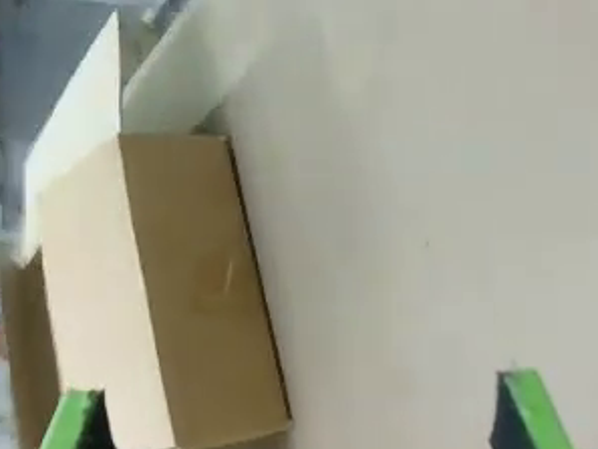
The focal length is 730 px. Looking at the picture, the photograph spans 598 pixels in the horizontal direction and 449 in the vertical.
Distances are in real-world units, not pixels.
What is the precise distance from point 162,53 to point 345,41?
0.295 meters

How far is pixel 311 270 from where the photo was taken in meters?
0.525

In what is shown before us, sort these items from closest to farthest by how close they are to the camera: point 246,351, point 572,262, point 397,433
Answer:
point 572,262 → point 397,433 → point 246,351

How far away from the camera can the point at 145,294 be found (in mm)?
510

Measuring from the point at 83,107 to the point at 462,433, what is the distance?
17.88 inches

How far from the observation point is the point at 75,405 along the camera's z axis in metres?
0.131

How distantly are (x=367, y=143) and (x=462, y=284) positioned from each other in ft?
0.381

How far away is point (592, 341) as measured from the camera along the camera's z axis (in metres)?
0.339

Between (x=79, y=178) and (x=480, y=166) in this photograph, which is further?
(x=79, y=178)

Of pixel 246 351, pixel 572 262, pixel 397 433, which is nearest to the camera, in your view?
pixel 572 262

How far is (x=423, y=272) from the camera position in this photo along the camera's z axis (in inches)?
17.07

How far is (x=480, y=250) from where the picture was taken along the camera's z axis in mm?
396

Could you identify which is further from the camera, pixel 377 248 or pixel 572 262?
pixel 377 248

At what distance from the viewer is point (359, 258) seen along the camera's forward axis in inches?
18.90

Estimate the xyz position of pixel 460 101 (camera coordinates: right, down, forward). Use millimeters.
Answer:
(92, -69, 403)

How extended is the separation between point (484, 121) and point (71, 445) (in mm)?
319

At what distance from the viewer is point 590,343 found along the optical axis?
34.0cm

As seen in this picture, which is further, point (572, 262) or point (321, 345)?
point (321, 345)

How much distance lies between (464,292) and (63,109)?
0.496 meters

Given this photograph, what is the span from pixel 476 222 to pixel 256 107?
0.238 metres

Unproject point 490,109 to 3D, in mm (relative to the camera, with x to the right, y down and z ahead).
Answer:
(105, -62, 386)

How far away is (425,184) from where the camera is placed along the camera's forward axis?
42.8cm

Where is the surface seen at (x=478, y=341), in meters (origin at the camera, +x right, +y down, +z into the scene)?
(0.101, 0.066, 0.399)
